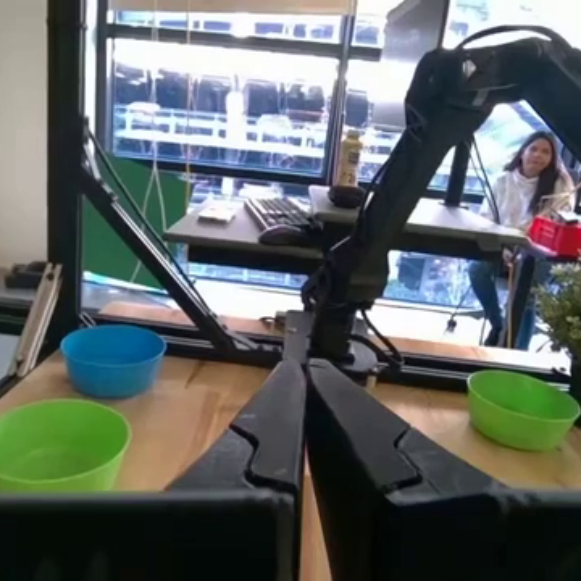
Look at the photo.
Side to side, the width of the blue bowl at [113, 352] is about 0.101 meters.
